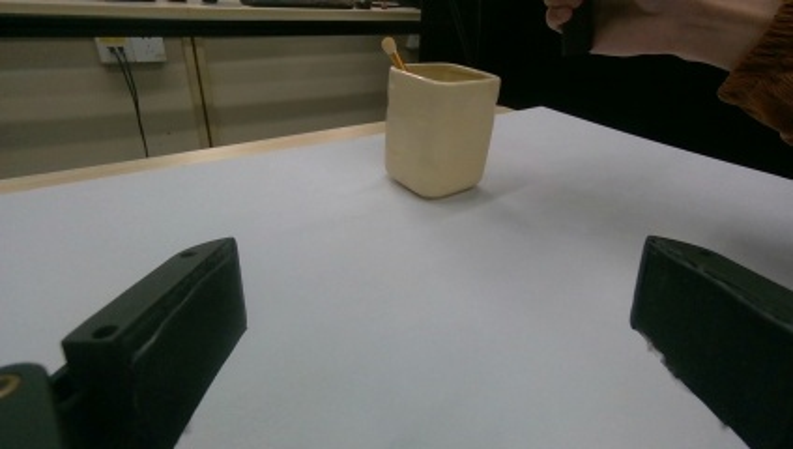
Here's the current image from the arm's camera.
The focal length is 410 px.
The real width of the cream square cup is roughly 9.8 cm.
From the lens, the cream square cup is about 33.3 cm away.
